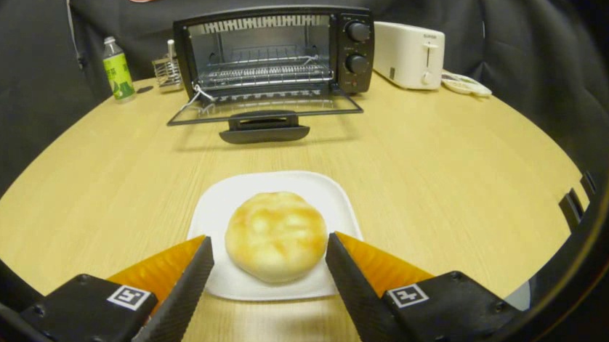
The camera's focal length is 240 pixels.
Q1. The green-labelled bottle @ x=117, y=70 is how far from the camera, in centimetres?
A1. That's 39cm.

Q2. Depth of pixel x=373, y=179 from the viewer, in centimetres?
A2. Depth: 25cm.

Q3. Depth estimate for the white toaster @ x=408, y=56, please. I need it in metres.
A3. Approximately 0.41m.

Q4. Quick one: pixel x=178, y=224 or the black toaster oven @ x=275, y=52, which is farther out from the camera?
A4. I think the black toaster oven @ x=275, y=52.

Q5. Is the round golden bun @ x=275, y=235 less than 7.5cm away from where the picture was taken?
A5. no

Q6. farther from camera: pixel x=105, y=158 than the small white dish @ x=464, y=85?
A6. no

